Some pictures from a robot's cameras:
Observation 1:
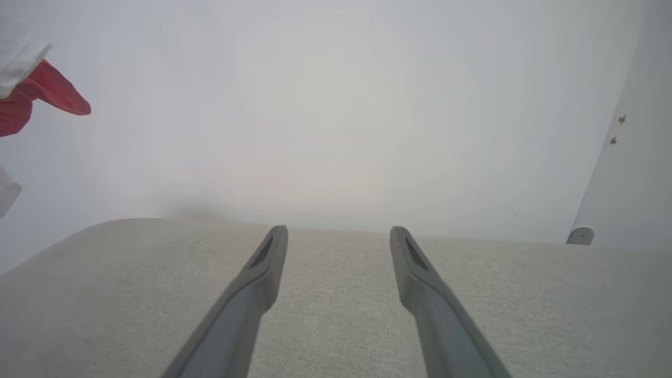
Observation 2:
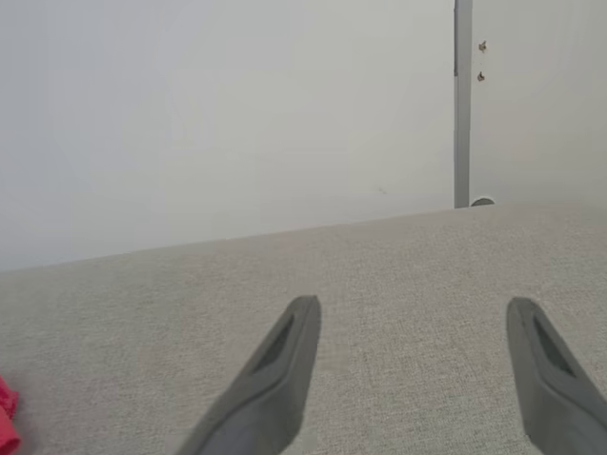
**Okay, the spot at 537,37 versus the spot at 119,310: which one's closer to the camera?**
From the camera's viewpoint, the closer of the spot at 537,37 and the spot at 119,310 is the spot at 119,310.

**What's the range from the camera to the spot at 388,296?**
The range from the camera to the spot at 388,296 is 12.9 inches.

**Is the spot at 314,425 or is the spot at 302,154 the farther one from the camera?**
Looking at the spot at 314,425 and the spot at 302,154, the one further back is the spot at 302,154.

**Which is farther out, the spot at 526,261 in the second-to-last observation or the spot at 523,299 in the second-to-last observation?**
Measured from the camera, the farther of the spot at 526,261 in the second-to-last observation and the spot at 523,299 in the second-to-last observation is the spot at 526,261 in the second-to-last observation.

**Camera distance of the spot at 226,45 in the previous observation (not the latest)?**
The distance from the camera to the spot at 226,45 in the previous observation (not the latest) is 17.8 inches.

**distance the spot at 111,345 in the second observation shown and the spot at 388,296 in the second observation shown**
The real-world distance between the spot at 111,345 in the second observation shown and the spot at 388,296 in the second observation shown is approximately 7.1 inches.

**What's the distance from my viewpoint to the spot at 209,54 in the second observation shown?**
The camera sees the spot at 209,54 in the second observation shown at a depth of 21.2 inches.

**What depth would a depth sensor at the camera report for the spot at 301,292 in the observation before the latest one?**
The spot at 301,292 in the observation before the latest one is at a depth of 11.3 inches.

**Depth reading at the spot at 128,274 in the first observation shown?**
The camera is separated from the spot at 128,274 in the first observation shown by 13.7 inches.

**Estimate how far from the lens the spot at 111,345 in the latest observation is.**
The spot at 111,345 in the latest observation sits 13.0 inches from the camera.

